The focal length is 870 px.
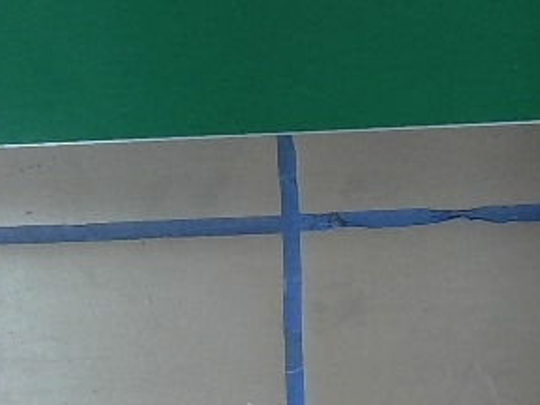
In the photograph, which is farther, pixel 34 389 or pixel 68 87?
pixel 34 389

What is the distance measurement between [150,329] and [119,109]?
0.471 ft

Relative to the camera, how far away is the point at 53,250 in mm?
490

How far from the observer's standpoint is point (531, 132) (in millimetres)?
491

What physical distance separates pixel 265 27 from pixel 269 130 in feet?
0.158

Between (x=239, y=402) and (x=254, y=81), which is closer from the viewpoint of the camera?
(x=254, y=81)

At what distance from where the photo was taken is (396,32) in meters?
0.413

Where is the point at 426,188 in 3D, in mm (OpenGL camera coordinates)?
(87, 8, -492)

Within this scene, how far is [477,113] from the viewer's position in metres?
0.414

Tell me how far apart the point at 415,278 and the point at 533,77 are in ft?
0.445

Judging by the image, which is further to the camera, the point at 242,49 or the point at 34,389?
the point at 34,389

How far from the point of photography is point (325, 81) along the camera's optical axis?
0.412 metres

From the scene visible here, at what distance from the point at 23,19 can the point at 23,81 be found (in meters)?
0.029

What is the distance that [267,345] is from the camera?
49.6cm

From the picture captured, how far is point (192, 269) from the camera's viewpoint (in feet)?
1.615

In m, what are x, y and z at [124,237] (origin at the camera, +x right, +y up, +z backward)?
(-0.083, -0.020, -0.490)

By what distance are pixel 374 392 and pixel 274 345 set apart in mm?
63

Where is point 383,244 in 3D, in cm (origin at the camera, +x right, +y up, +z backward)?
(6.4, -2.4, -49.4)

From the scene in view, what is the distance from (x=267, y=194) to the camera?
49.0 cm

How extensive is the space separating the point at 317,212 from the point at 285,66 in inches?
4.25

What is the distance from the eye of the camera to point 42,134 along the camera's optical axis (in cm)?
41.1
